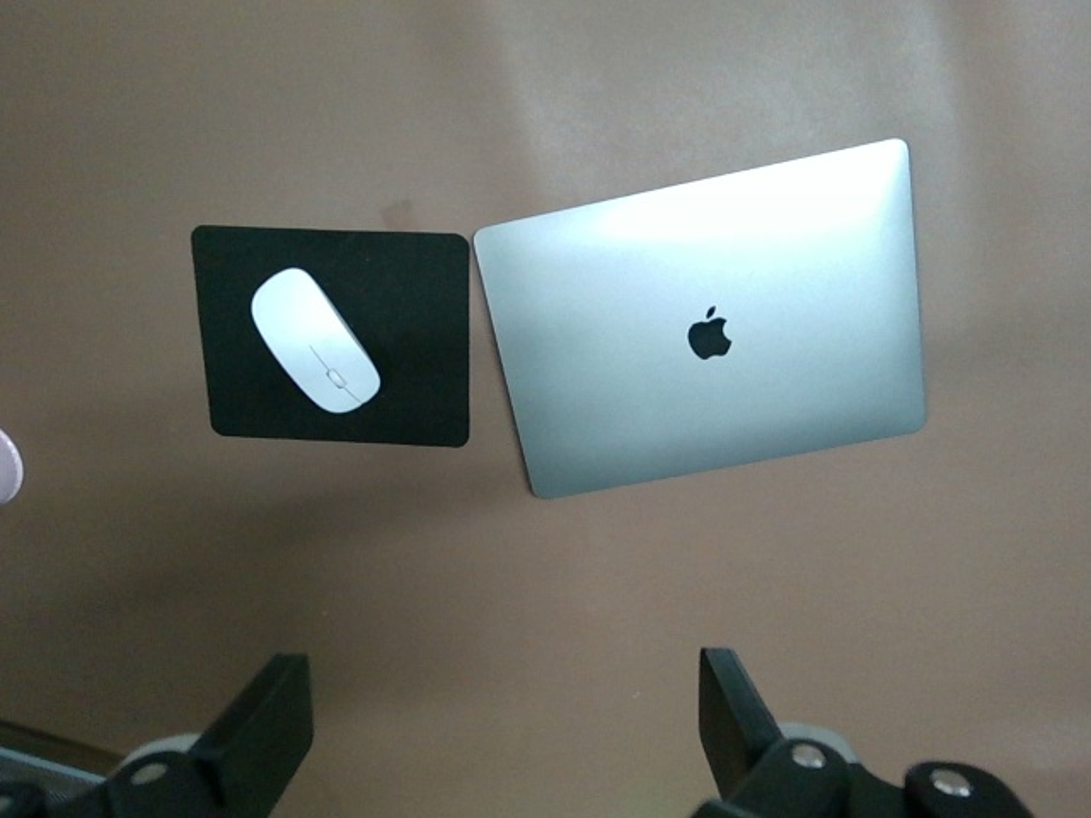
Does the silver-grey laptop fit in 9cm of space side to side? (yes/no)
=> No
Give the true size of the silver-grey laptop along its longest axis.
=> 30.3cm
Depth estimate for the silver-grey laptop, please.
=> 48.1cm
